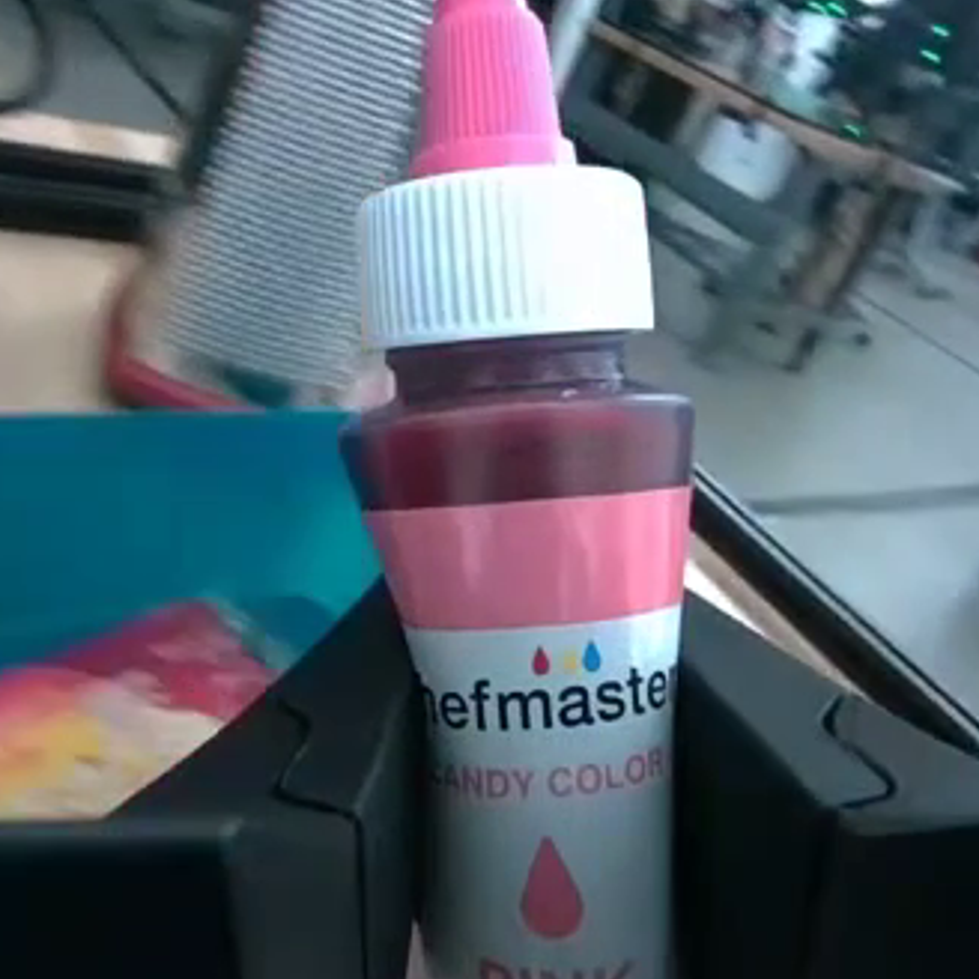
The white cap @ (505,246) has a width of 1.3 cm.
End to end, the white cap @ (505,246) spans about 2.5 cm.
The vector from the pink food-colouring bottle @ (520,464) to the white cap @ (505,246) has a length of 1.8 cm.
